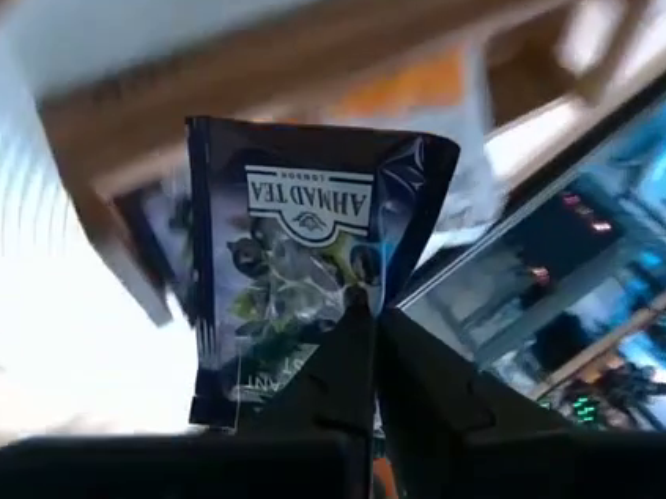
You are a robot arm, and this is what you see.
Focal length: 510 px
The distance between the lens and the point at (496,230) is 45.5 cm.
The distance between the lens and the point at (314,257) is 11.2 cm.
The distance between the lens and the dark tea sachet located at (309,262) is 11.2 cm.
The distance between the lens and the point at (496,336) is 266.8 cm.
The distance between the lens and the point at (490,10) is 19.2 cm.
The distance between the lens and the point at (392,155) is 10.5 cm.
